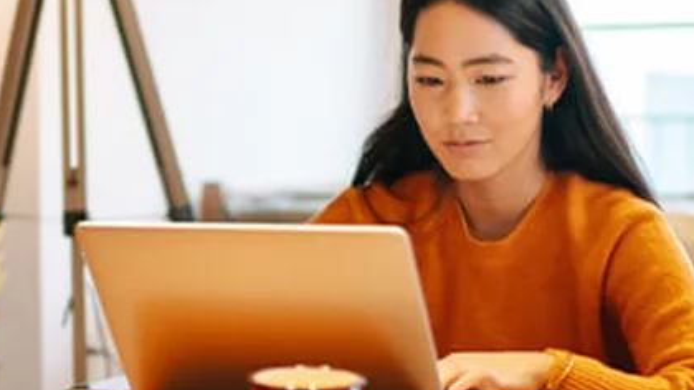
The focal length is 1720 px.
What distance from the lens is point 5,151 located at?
3084mm

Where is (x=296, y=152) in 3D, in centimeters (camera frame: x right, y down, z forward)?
(-16, -14, 566)

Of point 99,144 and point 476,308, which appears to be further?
point 99,144

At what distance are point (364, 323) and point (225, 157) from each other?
3833mm

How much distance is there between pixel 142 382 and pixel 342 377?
270mm

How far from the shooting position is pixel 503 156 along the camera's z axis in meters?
1.66

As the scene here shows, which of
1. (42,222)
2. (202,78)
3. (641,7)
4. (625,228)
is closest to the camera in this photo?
(625,228)

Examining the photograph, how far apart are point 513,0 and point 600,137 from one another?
174 millimetres

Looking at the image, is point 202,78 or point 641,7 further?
point 641,7

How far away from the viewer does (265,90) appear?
540cm

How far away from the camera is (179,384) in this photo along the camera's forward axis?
1442 millimetres

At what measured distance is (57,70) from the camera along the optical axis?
4.09 metres

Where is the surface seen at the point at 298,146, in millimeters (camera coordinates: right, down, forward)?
(-160, -160, 5677)

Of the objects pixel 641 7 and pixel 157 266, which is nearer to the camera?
pixel 157 266

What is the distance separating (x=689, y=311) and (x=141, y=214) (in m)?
3.12

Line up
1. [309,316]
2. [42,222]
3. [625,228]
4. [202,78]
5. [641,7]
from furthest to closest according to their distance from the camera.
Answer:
[641,7] → [202,78] → [42,222] → [625,228] → [309,316]

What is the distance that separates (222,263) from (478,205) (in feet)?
1.50

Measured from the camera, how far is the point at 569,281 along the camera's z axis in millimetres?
1663

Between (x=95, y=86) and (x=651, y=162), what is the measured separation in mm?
2857

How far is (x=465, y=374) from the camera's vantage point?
1447 mm

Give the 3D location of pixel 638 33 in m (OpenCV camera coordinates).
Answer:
(1.07, -0.59, 6.29)

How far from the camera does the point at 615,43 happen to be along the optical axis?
20.8 ft

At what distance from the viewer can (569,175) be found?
173 cm
